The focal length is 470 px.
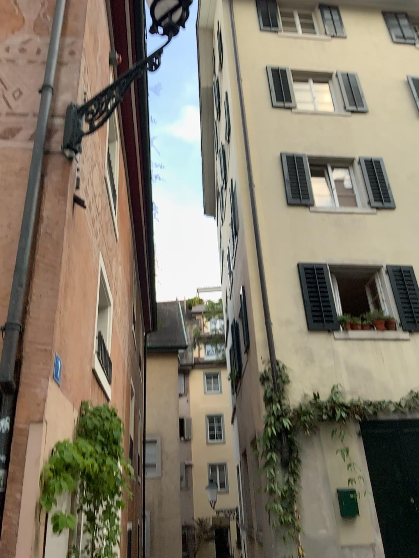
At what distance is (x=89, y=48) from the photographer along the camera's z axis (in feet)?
12.8

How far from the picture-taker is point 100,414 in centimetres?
381

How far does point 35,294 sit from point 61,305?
26cm

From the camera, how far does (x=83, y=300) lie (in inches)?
155

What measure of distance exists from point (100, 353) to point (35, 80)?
2270 mm

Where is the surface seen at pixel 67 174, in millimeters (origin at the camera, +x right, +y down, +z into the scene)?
(-1015, -735, 3336)

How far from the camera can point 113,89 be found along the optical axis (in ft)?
10.7

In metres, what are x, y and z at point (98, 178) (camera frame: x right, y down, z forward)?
(-0.99, -0.87, 4.14)

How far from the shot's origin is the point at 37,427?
2.49m

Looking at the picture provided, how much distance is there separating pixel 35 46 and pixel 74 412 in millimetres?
2936

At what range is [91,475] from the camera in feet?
10.7

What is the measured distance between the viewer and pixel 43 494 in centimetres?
274

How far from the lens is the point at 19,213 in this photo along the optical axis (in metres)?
3.09

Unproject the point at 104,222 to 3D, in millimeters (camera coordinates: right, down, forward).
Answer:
(-973, -509, 4320)

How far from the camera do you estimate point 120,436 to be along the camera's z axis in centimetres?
399
